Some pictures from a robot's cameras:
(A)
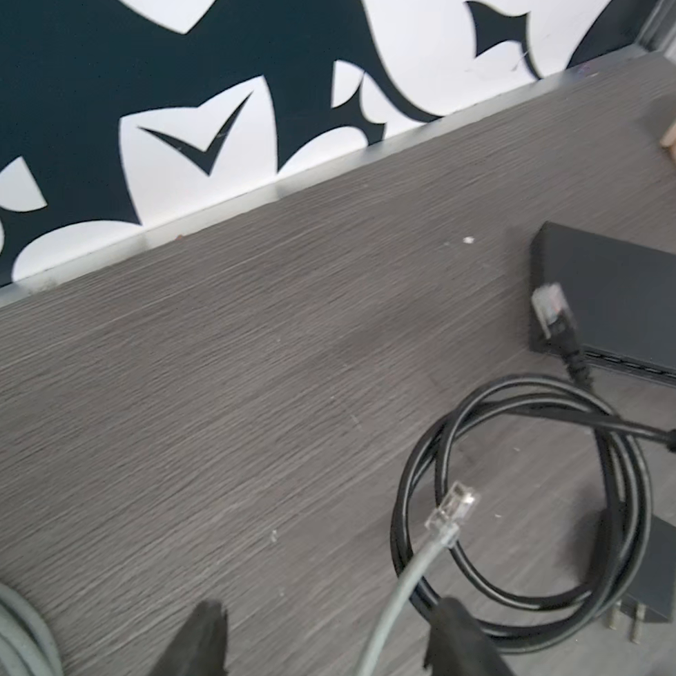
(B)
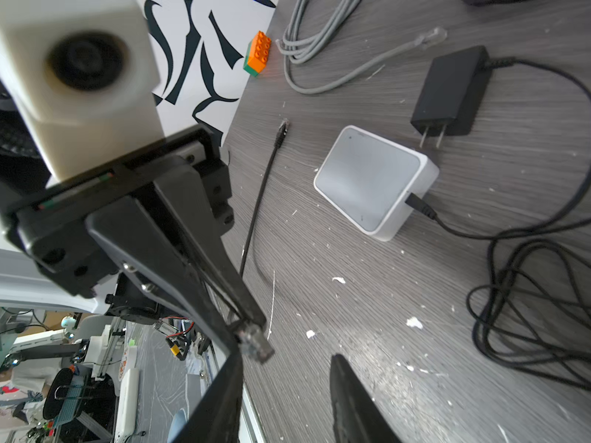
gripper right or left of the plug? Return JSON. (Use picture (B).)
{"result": "left"}
